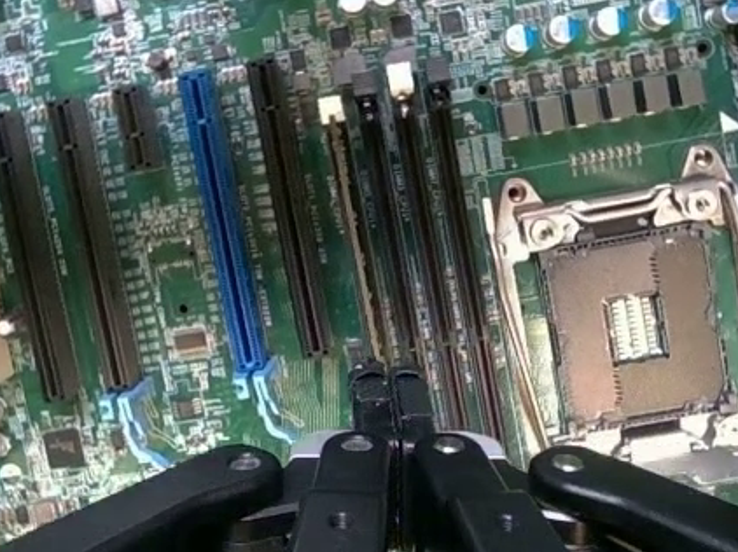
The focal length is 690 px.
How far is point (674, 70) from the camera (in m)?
0.203
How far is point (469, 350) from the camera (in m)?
0.209
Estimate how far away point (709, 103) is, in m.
0.203
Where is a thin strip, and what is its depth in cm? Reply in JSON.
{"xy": [355, 233], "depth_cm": 20.7}
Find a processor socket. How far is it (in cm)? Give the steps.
Location: (639, 317)
Edge pixels: (620, 190), (668, 457)
Apparent size = √((668 − 620)² + (457 − 190)²) = 271 px
True size ≈ 8.2 cm
Depth = focal length × true size / apparent size = 690 × 8.2 / 271 = 20.9 cm
